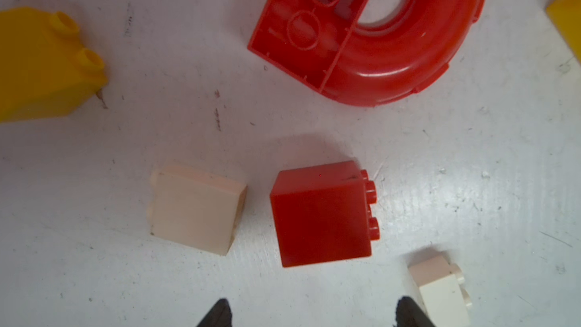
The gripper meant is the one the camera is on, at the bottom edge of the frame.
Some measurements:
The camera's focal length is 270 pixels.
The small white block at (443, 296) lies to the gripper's right.
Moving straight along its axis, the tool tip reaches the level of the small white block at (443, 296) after 29 mm.
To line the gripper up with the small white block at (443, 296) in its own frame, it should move 67 mm to the right and 27 mm down.
